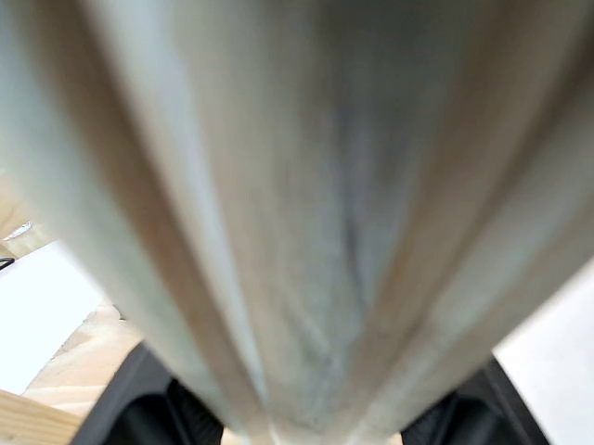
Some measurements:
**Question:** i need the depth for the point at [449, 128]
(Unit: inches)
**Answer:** 1.4 inches

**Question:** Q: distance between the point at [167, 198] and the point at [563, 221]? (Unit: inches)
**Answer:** 2.2 inches

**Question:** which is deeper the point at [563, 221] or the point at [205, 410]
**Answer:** the point at [205, 410]

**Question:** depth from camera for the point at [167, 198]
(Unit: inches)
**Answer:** 1.6 inches

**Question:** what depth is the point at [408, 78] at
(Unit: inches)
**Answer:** 1.3 inches

